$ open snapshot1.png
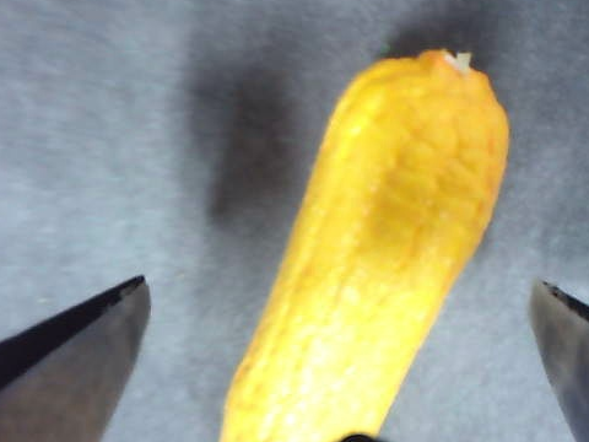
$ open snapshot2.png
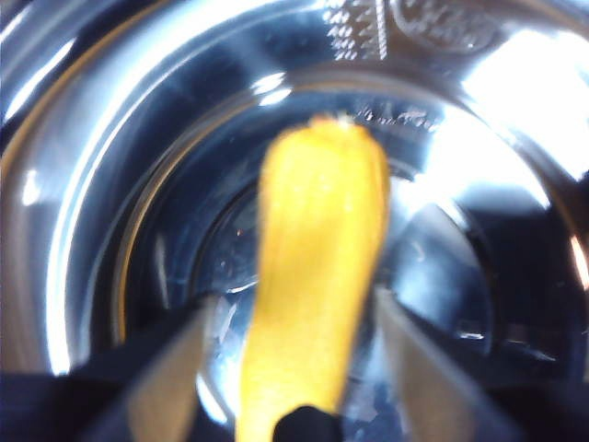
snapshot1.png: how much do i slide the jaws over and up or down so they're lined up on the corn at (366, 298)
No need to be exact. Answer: Shift it 0 cm to the right and 1 cm up.
